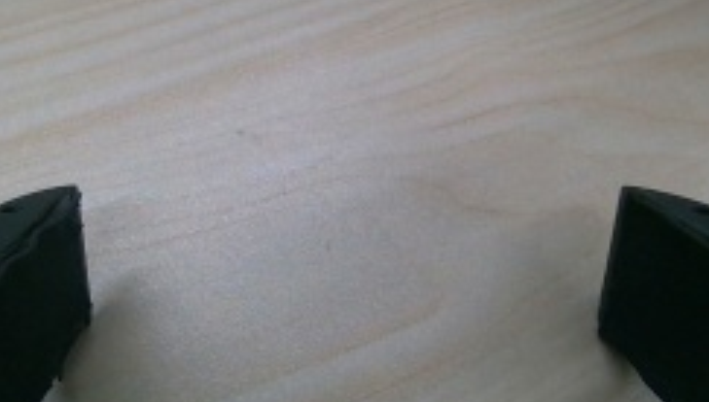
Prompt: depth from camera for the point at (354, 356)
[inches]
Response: That's 4 inches.

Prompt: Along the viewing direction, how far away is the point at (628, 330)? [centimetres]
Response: About 9 centimetres from the camera.

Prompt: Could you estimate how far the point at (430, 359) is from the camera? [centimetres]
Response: 10 centimetres or so.

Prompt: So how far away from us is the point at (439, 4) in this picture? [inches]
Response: 5 inches.

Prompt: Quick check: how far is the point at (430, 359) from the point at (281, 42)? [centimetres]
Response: Somewhere around 7 centimetres.

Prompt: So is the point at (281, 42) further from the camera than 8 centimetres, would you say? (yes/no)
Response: Yes

